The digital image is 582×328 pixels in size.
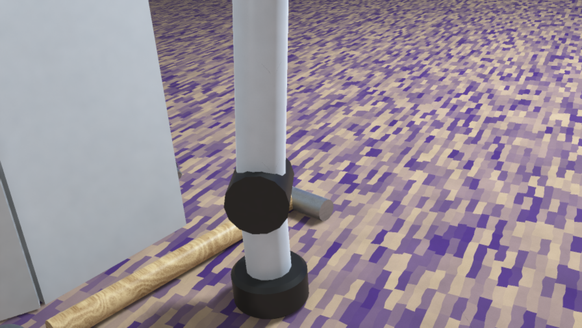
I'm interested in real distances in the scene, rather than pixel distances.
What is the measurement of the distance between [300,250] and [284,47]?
255 mm

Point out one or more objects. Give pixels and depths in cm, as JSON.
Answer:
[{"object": "hammer", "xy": [172, 267], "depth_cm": 54.8}]

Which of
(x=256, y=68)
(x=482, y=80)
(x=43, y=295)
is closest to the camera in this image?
(x=256, y=68)

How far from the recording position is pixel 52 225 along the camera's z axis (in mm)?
526

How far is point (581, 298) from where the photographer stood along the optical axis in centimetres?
49.2

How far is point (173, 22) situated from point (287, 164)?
175.7cm

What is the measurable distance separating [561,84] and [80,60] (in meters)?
0.915

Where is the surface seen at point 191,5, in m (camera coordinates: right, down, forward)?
(-0.460, -0.729, 2.509)

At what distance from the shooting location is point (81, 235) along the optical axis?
55.3 centimetres

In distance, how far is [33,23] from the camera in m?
0.472

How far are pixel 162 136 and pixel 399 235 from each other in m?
0.287

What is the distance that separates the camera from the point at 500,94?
40.77 inches

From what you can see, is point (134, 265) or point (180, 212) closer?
point (134, 265)

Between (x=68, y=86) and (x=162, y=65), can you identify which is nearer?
(x=68, y=86)

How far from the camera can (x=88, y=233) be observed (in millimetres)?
559

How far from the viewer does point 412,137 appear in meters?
0.868

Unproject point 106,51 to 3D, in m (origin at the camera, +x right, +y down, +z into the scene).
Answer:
(-0.180, -0.109, 0.531)

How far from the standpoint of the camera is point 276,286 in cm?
48.3
